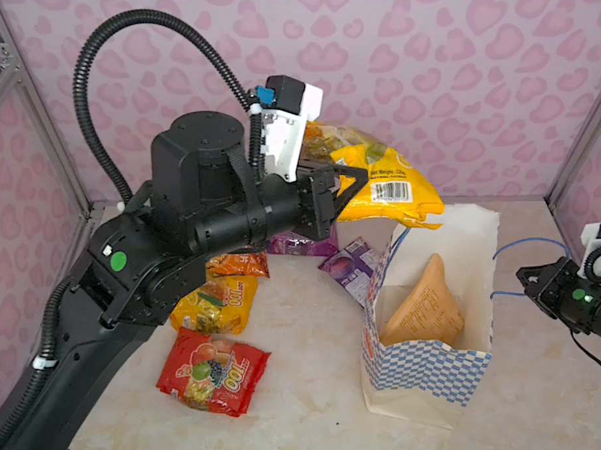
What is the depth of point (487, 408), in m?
0.900
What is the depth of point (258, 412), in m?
0.899
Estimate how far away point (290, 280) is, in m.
1.073
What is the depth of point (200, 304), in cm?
96.3
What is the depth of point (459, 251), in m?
0.942
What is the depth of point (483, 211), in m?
0.847
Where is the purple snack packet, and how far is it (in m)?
(355, 266), 1.067 m
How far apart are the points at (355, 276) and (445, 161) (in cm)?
38.2
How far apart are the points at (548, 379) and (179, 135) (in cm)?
87.0
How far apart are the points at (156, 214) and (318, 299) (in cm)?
68.1
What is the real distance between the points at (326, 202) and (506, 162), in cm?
90.8
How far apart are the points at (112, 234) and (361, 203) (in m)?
0.253
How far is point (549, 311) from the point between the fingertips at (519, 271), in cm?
9.9
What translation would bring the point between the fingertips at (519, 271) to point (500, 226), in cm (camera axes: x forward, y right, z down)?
7.9, 0.4, -7.0
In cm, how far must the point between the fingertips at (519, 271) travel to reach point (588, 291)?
13.3
